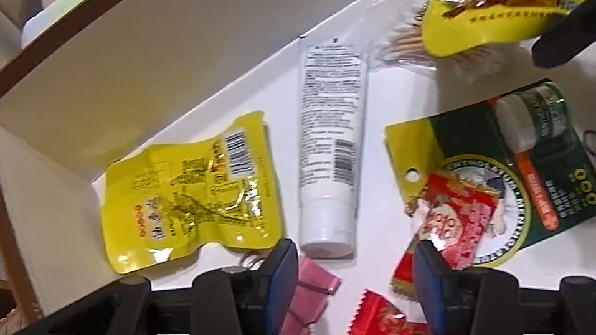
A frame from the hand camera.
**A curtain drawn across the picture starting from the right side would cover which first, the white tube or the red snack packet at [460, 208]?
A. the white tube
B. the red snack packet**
B.

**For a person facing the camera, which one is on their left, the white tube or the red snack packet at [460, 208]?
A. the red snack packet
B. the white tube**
A.

